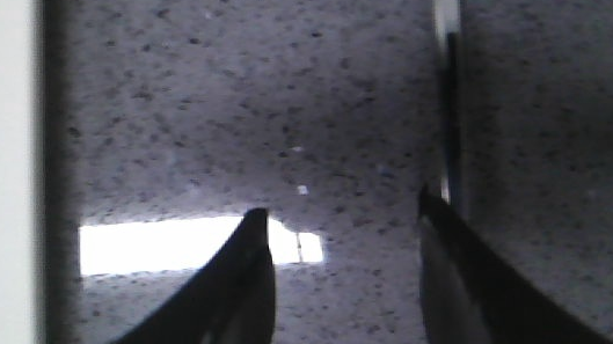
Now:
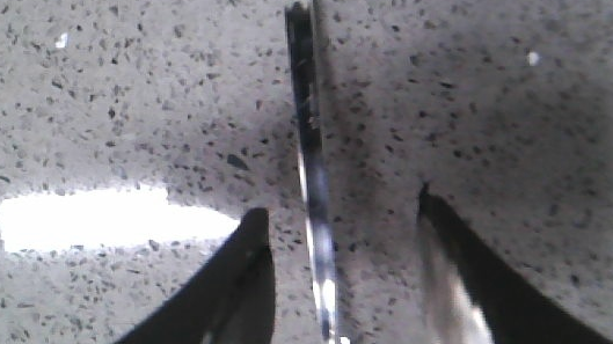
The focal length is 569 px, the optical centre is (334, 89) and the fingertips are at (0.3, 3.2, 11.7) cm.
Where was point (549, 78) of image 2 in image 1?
out of view
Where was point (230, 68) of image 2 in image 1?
[383, 94]
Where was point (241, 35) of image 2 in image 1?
[395, 66]
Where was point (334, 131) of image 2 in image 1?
[468, 147]
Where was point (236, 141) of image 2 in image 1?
[385, 154]
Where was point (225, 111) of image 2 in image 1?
[377, 129]
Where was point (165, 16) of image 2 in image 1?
[334, 51]
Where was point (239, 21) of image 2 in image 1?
[394, 55]
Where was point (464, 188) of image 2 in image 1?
[575, 197]
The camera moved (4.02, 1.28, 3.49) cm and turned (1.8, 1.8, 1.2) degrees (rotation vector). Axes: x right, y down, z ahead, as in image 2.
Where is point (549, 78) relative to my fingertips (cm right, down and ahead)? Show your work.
Same point in image 1: out of view, so can't triangulate
Estimated depth ≈ 15.8 cm
Right of the camera = (x − centre x) × depth ÷ focal length = (549 − 334) × 15.8 ÷ 569 = 6.0 cm
Down from the camera = (y − centre y) × depth ÷ focal length = (78 − 89) × 15.8 ÷ 569 = -0.3 cm
From the fingertips = (right, down, depth) − fingertips = (6.0, -0.3, 15.8) − (0.3, 3.2, 11.7) = (5.7, -3.5, 4.1) cm
Between the fingers? no
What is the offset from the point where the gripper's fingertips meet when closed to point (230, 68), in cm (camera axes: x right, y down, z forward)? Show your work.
Same point in image 1: (383, 94)
Lens distortion: small
Without the rotation = (383, 94) rotated by (-1.8, -1.8, -1.2) degrees = (365, 111)
Parallax in x = 365 − 230 = 135 px
Pixels from centre = 365 − 334 = 31 px
Depth = (focal length × move right − pixels from centre × move ahead) ÷ parallax = (569 × 4.02 − 31 × 3.49) ÷ 135 = (2287.38 − 108.19) ÷ 135 = 2179.19 ÷ 135 = 16.1 cm
Right of the camera = (x − centre x) × depth ÷ focal length = (230 − 334) × 16.1 ÷ 569 = -2.9 cm
Down from the camera = (y − centre y) × depth ÷ focal length = (68 − 89) × 16.1 ÷ 569 = -0.6 cm
From the fingertips = (right, down, depth) − fingertips = (-2.9, -0.6, 16.1) − (0.3, 3.2, 11.7) = (-3.2, -3.8, 4.4) cm
Between the fingers? no
